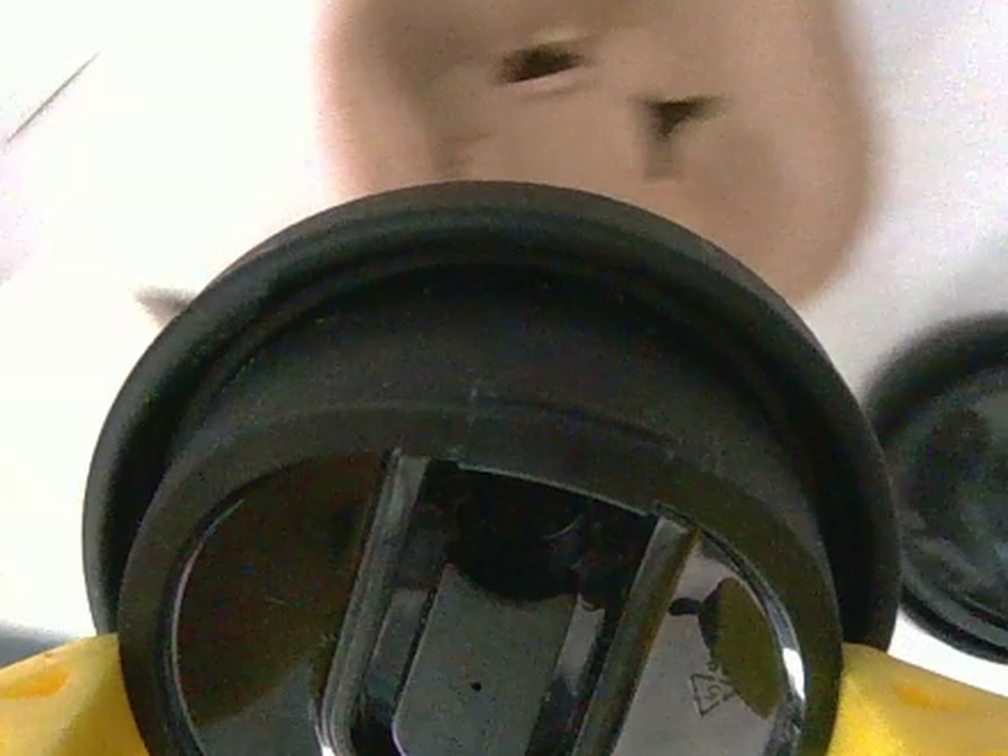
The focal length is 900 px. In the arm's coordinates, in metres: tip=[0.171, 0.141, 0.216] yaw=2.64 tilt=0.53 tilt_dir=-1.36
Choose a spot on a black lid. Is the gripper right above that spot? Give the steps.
Black lid: pixel (475, 621)
Going straight down, the gripper lands at: (482, 693)
Offset right in the picture ≈ 0.002 m
Offset up in the picture ≈ 0.010 m
Picture right, in the arm's axes = (cos(yaw), sin(yaw)) = (cos(2.64), sin(2.64)) = (-0.877, 0.481)
Picture up, in the arm's axes = (-sin(yaw), cos(yaw)) = (-0.481, -0.877)
Move = offset right × picture right + offset up × picture up = 0.002 × (-0.877, 0.481) + 0.010 × (-0.481, -0.877) = (-0.007, -0.008) m
New position = tip + move = (0.171, 0.141) + (-0.007, -0.008) = (0.164, 0.133) m
Length of the move = √((-0.007)² + (-0.008)²) = 0.011 m
Lined up (within 0.02 m)? 0.011 < 0.02, so yes
